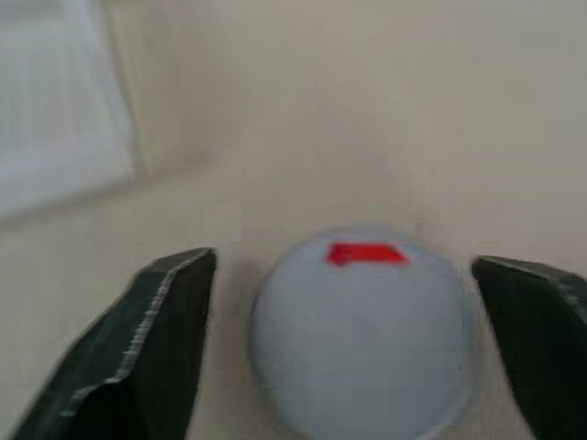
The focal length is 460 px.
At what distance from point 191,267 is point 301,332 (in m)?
0.03

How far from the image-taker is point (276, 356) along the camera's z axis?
0.09 metres

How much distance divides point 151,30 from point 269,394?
0.14 meters

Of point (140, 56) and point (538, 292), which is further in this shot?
point (140, 56)

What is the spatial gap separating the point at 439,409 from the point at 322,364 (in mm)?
25

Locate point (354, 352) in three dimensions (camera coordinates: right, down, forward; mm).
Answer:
(12, 27, 91)

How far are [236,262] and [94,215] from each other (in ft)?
0.13

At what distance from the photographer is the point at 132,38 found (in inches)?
6.52

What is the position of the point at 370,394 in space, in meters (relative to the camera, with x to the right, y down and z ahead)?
(0.015, 0.034, 0.088)

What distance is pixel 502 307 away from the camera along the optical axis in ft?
0.29

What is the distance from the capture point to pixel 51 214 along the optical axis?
123 millimetres

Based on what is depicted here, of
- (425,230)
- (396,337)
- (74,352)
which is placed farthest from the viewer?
(425,230)

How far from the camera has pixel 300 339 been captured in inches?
3.65

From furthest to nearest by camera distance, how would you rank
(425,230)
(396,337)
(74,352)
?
(425,230) > (396,337) > (74,352)

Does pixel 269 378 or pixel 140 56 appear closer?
pixel 269 378

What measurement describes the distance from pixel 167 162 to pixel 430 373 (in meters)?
0.09

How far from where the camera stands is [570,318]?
67mm

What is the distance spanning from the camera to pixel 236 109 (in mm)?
147

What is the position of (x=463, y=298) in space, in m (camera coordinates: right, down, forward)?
(0.038, 0.017, 0.100)

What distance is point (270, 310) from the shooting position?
0.10 meters

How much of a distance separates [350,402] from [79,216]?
0.278 ft

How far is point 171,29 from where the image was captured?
0.17 meters

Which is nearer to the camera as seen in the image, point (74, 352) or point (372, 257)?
point (74, 352)
